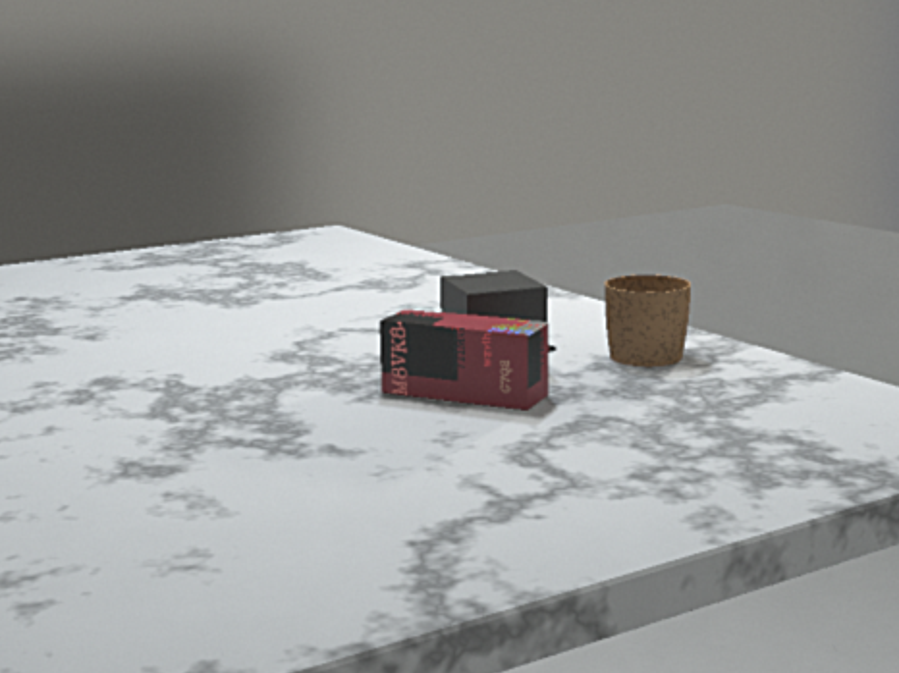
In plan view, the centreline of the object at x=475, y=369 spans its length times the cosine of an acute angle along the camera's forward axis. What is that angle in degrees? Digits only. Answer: 65
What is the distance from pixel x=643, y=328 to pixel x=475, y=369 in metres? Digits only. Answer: 0.15
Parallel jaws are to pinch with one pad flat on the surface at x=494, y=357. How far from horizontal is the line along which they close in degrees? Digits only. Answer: 0
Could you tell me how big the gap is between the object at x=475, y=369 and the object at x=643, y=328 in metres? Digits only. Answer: 0.09
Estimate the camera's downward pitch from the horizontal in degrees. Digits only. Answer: 14
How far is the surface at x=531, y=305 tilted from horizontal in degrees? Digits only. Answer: 90
